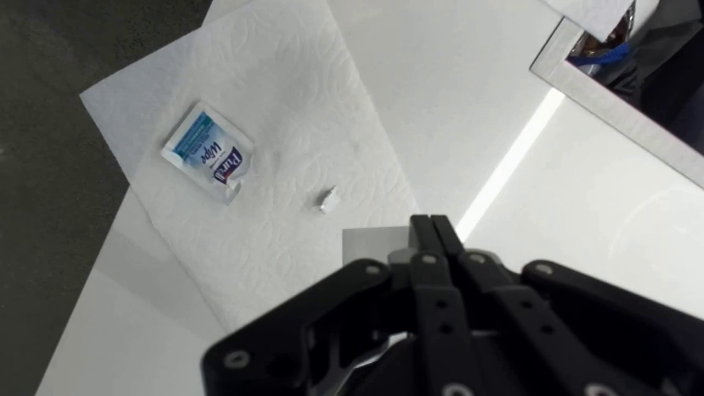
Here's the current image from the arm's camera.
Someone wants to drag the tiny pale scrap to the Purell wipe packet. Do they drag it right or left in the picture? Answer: Left.
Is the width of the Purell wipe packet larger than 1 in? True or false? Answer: True.
